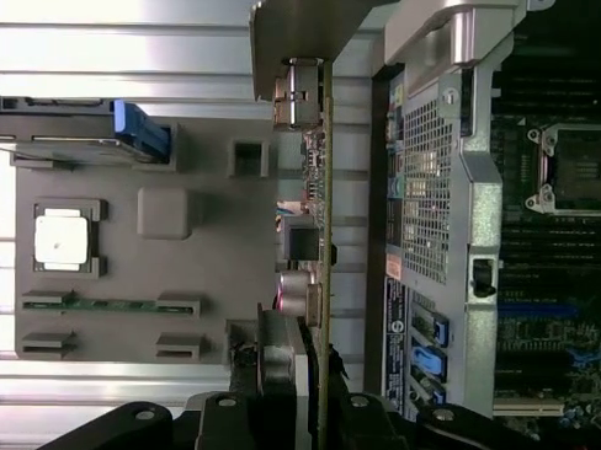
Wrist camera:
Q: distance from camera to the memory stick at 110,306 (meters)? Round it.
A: About 0.38 m.
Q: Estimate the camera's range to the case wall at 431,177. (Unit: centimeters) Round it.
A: About 31 cm.
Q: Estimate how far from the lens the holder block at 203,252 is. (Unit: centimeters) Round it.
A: About 40 cm.
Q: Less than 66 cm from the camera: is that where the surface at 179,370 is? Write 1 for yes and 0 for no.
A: 1
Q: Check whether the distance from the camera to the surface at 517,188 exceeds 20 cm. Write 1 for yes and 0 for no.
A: 1
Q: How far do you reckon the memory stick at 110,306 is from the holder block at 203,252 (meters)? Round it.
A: About 0.09 m.
